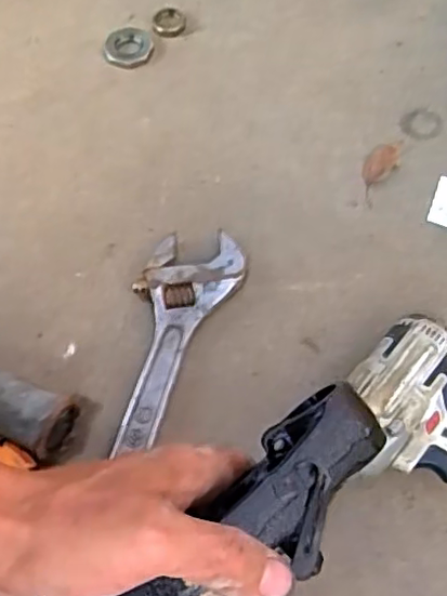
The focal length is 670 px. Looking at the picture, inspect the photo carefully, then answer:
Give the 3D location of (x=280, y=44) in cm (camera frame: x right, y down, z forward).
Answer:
(5.7, -24.7, 66.6)

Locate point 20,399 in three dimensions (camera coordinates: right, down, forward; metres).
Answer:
(-0.137, 0.070, 0.459)

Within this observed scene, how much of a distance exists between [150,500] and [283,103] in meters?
0.465

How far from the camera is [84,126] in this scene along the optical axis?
63.6 centimetres

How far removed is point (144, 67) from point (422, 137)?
0.901 feet

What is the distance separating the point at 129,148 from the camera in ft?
2.026

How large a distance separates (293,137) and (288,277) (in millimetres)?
147

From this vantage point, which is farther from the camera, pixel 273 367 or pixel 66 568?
pixel 273 367

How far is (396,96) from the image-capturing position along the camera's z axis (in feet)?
2.022

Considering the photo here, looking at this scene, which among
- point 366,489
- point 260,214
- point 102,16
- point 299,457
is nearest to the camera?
point 299,457

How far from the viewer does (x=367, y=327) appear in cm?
52.0

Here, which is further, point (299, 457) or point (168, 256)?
point (168, 256)

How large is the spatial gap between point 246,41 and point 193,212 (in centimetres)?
21.0

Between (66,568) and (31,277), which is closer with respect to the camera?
(66,568)

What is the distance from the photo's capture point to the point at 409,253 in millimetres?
546

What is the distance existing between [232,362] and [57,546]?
281 mm

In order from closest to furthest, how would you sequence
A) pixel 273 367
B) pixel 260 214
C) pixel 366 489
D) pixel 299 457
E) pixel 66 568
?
1. pixel 66 568
2. pixel 299 457
3. pixel 366 489
4. pixel 273 367
5. pixel 260 214

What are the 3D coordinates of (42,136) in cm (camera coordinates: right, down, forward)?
(-16.5, -14.7, 63.6)

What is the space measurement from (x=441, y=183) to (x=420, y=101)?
93 millimetres

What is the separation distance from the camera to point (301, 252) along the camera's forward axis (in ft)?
1.809

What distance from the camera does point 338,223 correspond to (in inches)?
22.17

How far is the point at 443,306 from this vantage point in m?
0.523

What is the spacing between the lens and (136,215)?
0.579 metres
